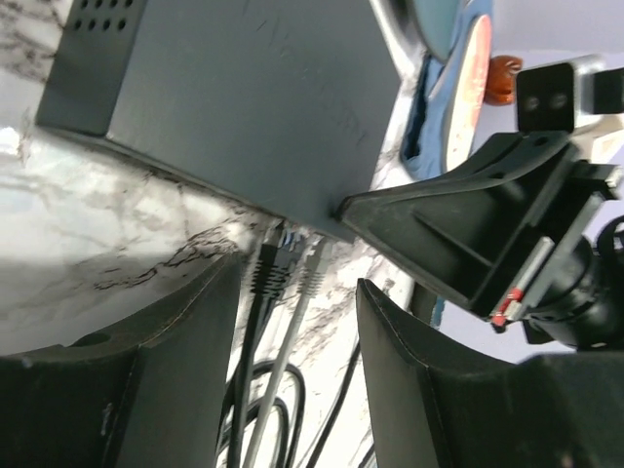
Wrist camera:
Input: How distant is the surface at x=94, y=418 from the surface at x=335, y=85?
(A) 13.6 cm
(B) 42.5 cm
(C) 24.1 cm
Output: (A)
Input: The surface at x=119, y=84 — depth?
(A) 14.6 cm
(B) 3.7 cm
(C) 1.9 cm
(D) 7.4 cm
Output: (D)
Input: How far does the camera sit from the surface at x=335, y=85?
(A) 55.3 cm
(B) 7.9 cm
(C) 15.1 cm
(D) 28.9 cm
Output: (C)
Input: Please tell me the depth of the surface at x=94, y=418 as seen from the camera.
(A) 5.2 cm
(B) 8.9 cm
(C) 3.1 cm
Output: (A)
Input: Ranking the surface at x=541, y=233 and the surface at x=58, y=85 by distance from the camera, which comes out farther?
(A) the surface at x=58, y=85
(B) the surface at x=541, y=233
Output: (B)
Input: Give the depth of the surface at x=153, y=70 relative to the camera.
(A) 5.0 cm
(B) 3.1 cm
(C) 7.9 cm
Output: (C)
